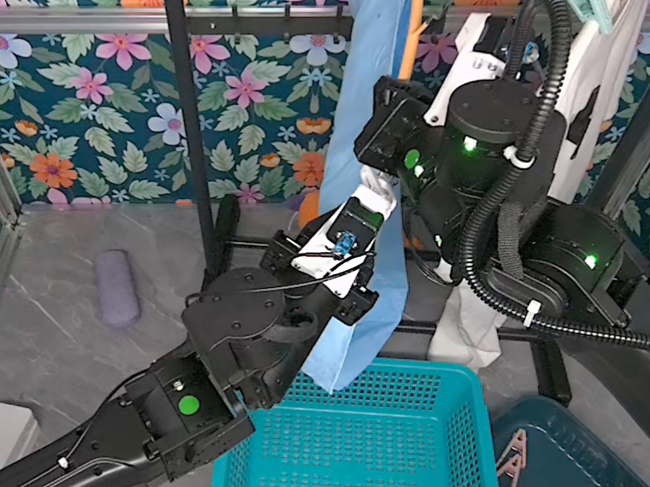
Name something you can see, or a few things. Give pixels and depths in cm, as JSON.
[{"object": "grey purple cylinder roller", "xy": [112, 266], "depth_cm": 110.6}, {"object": "dark teal clothespin tray", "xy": [559, 474], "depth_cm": 89.0}]
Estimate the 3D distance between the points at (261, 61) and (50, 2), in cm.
32.9
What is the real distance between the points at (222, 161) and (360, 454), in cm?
58.4
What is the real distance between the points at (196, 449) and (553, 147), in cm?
31.8
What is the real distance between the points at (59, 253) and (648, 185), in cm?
109.6
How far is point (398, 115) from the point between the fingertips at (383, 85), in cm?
10.7
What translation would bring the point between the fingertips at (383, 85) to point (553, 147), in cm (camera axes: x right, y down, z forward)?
6.5, 9.6, -20.5
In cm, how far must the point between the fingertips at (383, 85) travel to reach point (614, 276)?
26.9
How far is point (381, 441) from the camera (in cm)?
92.4
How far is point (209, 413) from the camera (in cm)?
46.7
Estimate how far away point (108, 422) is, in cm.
46.4
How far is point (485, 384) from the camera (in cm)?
98.6
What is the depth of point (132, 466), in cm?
44.4
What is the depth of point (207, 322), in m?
0.426
